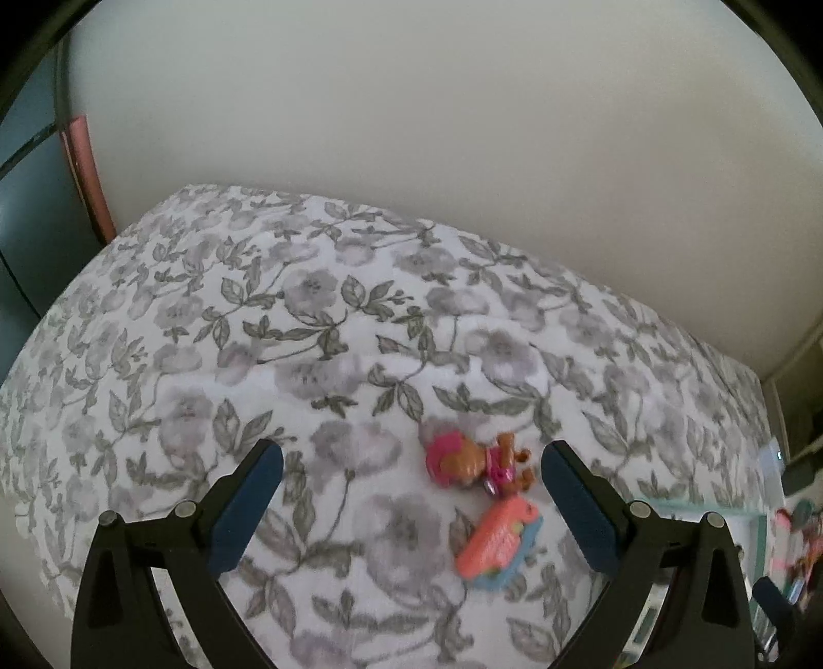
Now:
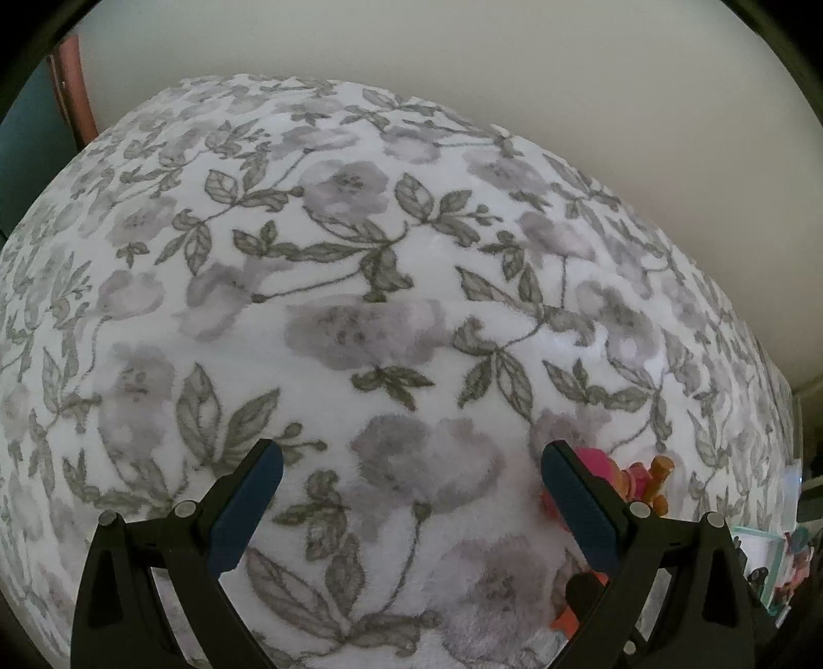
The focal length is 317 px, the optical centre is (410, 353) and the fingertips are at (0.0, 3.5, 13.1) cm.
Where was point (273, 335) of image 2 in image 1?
[268, 381]
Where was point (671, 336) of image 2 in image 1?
[552, 356]
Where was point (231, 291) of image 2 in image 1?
[244, 358]
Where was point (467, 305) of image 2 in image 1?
[376, 357]
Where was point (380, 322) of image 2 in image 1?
[325, 370]
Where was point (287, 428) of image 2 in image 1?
[276, 430]
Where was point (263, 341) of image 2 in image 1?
[262, 385]
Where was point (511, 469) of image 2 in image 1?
[407, 451]
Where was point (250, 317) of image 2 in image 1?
[255, 372]
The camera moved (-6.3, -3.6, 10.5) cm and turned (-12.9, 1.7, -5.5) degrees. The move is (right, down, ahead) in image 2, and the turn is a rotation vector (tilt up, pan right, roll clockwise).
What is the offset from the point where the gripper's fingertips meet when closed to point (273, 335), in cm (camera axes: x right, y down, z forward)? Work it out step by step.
Same point in image 1: (268, 381)
Lens distortion: small
With the camera's turn undone = (268, 381) rotated by (12.9, -1.7, 5.5) degrees = (256, 295)
Disparity in y = 295 − 335 = -40 px
Pixels from centre = 295 − 353 = -58 px
Depth = (focal length × move down − pixels from centre × move ahead) ÷ disparity = (317 × (-3.6) − (-58) × 10.5) ÷ (-40) = (-1141.2 − (-609)) ÷ (-40) = -532.2 ÷ (-40) = 13.3 cm
Right of the camera ≈ -6.2 cm
Down from the camera ≈ -0.8 cm
Offset = (right, down, depth) − fingertips = (-6.2, -0.8, 13.3) − (0.0, 3.5, 13.1) = (-6.2, -4.3, 0.2) cm
Between the fingers? no
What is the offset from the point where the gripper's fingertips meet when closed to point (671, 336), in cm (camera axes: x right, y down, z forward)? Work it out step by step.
Same point in image 1: (552, 356)
Lens distortion: too large to triangulate
Depth ≈ 17.2 cm
Right of the camera ≈ 18.9 cm
Down from the camera ≈ -1.3 cm
Offset = (right, down, depth) − fingertips = (18.9, -1.3, 17.2) − (0.0, 3.5, 13.1) = (18.9, -4.8, 4.1) cm
Between the fingers? no
